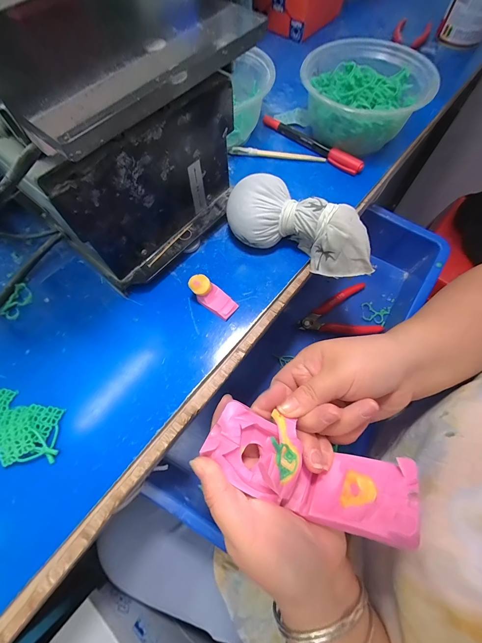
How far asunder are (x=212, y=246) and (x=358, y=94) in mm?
215

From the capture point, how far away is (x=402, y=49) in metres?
0.306

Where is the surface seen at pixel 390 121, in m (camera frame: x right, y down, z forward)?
(0.150, -0.201, 0.277)

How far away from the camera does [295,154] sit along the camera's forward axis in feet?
1.039

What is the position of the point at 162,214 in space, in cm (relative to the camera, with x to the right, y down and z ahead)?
(-6.7, -9.1, 23.6)

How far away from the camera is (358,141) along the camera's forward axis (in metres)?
0.304

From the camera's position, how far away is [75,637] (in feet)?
0.916

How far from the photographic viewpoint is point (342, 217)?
237 mm

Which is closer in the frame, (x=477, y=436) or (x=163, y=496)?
(x=477, y=436)

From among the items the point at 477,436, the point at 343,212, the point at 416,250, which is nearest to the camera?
the point at 477,436

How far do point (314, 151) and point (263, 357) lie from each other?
0.258 m

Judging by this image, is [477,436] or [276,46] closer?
[477,436]

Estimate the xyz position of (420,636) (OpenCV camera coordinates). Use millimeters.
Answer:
(103, 181, 158)

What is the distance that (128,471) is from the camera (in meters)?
0.202

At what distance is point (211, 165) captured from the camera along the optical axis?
0.807 feet

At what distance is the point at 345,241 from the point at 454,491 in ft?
0.647

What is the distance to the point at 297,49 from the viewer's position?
1.411ft

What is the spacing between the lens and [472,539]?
0.163 meters

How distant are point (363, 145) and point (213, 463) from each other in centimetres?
35.3

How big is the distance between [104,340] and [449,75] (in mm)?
619

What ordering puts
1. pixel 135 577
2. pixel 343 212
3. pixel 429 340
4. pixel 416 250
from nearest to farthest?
pixel 429 340 → pixel 343 212 → pixel 135 577 → pixel 416 250

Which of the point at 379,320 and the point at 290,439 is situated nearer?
the point at 290,439

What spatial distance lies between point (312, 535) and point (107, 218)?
0.250m
